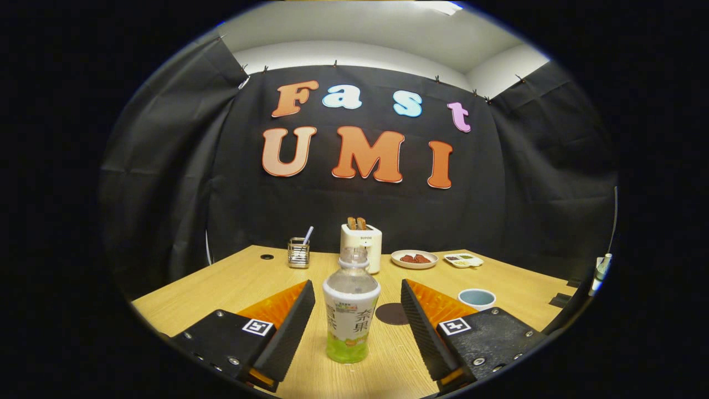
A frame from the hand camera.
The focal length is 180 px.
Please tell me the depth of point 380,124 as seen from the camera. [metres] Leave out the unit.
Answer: 0.824
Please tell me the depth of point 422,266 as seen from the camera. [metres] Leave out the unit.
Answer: 0.553
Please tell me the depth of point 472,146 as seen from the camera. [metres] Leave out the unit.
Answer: 0.919
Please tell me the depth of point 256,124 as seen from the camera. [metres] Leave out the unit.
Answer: 0.769
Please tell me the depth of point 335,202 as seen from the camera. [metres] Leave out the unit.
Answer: 0.801
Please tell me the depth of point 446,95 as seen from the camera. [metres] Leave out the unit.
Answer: 0.917
